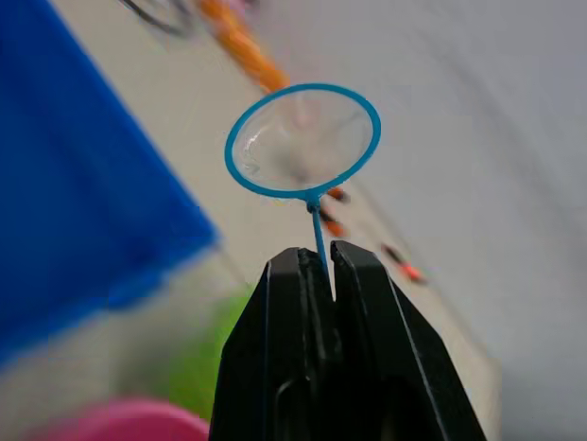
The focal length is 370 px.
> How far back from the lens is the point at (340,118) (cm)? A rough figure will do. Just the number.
18
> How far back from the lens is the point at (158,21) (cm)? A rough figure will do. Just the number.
52
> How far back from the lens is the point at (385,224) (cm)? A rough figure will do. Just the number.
73
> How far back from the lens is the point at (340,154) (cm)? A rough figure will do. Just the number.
17
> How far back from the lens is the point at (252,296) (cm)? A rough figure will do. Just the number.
7
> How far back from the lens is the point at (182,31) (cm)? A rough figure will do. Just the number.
56
